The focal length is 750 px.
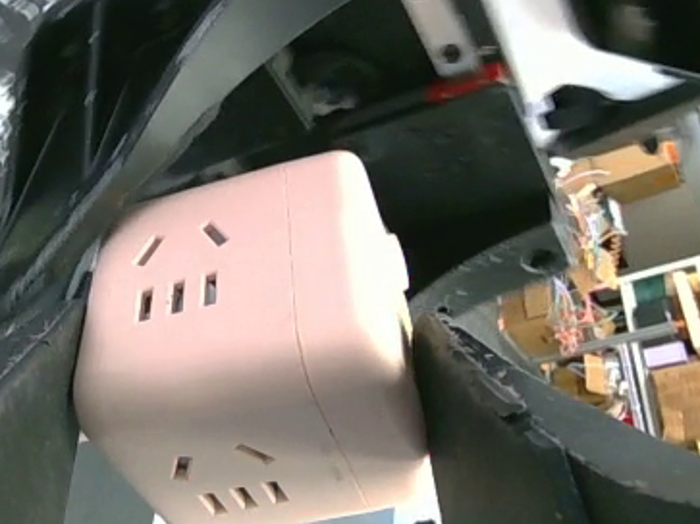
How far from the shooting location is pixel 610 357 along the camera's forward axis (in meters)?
4.149

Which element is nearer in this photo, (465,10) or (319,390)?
(319,390)

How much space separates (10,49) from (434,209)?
46.9cm

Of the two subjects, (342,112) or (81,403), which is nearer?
(81,403)

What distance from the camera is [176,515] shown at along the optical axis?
14.4 cm

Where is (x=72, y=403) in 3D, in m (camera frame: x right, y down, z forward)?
(-0.048, 0.024, 0.126)

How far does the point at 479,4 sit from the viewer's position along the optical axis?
18.2cm

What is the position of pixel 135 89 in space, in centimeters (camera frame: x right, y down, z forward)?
(-4.9, -4.0, 16.6)

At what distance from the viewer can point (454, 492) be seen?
124 mm

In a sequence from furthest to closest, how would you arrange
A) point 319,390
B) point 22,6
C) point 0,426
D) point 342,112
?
point 22,6
point 342,112
point 319,390
point 0,426

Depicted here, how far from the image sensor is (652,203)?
3.895m

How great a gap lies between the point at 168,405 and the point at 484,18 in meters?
0.121

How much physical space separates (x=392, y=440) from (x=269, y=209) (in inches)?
1.88

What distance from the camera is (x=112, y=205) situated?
0.147 meters

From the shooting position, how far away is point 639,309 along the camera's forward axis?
421.2 centimetres

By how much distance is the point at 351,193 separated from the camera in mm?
143

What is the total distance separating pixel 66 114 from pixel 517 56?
0.113 meters

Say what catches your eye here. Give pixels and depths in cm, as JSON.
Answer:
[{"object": "cardboard boxes", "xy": [697, 401], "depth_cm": 389.8}]
